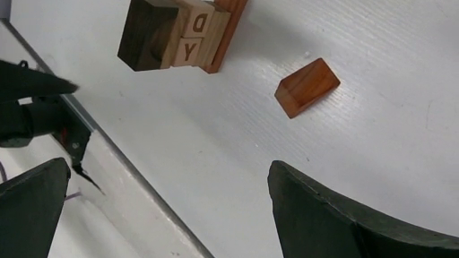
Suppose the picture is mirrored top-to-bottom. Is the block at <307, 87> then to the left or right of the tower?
right
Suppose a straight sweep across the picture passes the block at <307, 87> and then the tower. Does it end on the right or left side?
left
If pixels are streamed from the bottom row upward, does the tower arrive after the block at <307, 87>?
yes
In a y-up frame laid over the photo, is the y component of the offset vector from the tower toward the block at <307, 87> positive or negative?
negative
